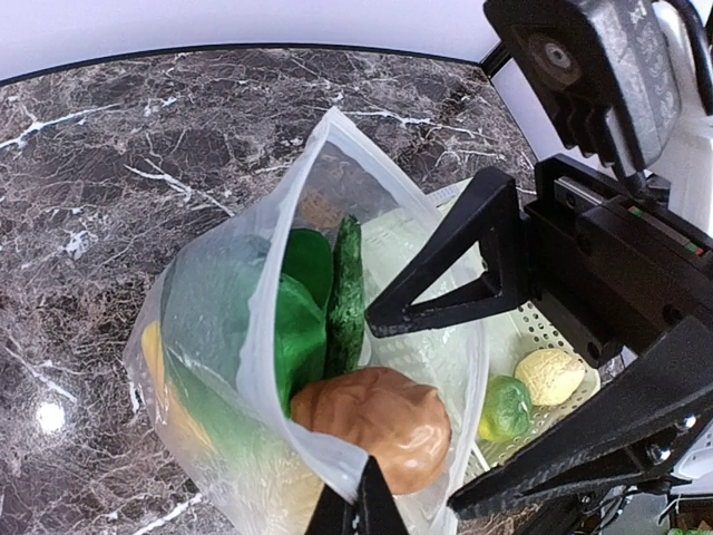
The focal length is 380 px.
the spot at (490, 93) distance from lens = 25.2 inches
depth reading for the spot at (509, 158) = 22.9 inches
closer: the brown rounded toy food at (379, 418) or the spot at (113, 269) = the brown rounded toy food at (379, 418)
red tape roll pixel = not found
